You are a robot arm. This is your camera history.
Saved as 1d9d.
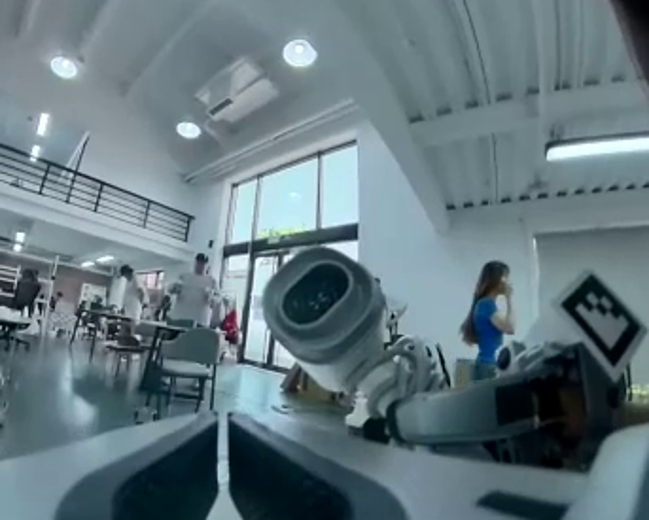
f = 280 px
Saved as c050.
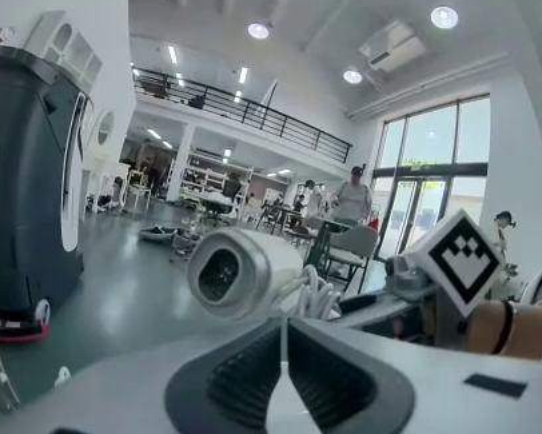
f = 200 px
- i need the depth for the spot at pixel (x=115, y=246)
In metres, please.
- 1.61 meters
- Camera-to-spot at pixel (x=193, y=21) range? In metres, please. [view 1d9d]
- 3.57 meters
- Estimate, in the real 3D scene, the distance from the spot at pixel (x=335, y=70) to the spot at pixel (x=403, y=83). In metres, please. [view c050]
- 2.25 meters
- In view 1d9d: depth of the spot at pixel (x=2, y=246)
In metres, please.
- 3.75 meters
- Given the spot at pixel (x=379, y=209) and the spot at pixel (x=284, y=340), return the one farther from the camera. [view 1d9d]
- the spot at pixel (x=379, y=209)
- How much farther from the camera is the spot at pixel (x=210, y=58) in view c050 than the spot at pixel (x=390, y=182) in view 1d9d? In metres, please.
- 1.08 meters
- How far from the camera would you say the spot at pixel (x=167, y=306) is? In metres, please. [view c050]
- 1.09 meters
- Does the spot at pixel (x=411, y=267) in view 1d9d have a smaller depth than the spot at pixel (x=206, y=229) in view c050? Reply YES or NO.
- NO
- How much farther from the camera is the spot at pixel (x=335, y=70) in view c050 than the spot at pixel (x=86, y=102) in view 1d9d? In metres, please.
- 1.09 meters
